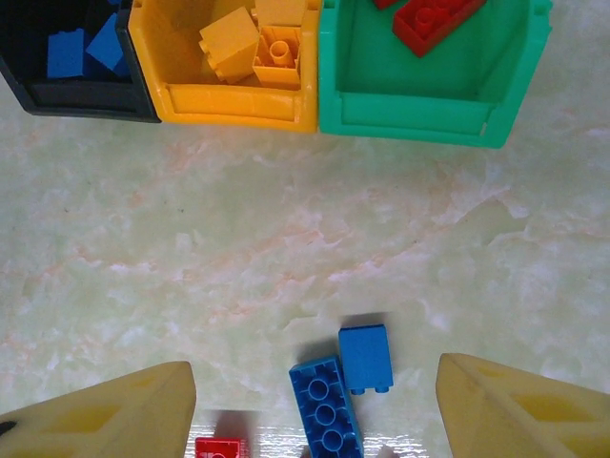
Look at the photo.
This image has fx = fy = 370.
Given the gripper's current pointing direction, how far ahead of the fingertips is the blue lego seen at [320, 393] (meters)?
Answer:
0.105 meters
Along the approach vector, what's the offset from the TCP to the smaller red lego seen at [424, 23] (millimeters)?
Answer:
230 millimeters
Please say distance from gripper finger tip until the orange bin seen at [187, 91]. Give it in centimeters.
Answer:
22.8 centimeters
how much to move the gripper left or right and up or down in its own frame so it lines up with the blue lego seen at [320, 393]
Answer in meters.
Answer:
0.007 meters to the right, 0.126 meters down
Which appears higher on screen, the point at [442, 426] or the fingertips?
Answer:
The fingertips
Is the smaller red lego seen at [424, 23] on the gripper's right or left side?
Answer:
Right
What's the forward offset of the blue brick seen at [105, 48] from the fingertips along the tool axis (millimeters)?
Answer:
251 millimeters
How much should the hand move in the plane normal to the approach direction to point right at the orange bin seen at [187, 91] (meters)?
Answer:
0.086 meters to the left, 0.052 meters up
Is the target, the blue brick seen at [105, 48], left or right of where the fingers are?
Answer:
Left
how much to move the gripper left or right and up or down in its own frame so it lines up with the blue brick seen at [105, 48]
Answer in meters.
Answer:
0.160 meters to the left, 0.081 meters up
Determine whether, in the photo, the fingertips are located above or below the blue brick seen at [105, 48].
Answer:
Below
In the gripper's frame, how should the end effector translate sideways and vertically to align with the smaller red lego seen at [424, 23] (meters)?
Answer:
0.081 meters to the right, 0.096 meters up
